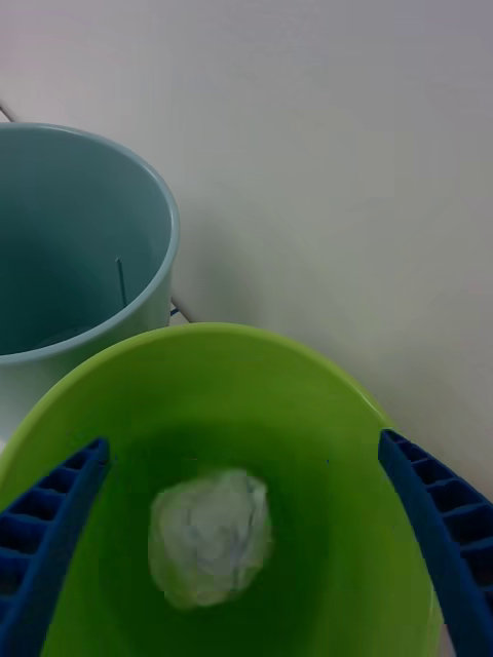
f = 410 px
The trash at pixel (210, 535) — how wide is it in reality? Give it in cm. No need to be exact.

approximately 8 centimeters

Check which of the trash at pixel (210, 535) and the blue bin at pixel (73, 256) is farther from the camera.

the blue bin

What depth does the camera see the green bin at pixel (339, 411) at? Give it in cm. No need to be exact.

approximately 20 centimeters

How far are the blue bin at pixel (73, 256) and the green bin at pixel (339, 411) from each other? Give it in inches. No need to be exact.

approximately 10 inches

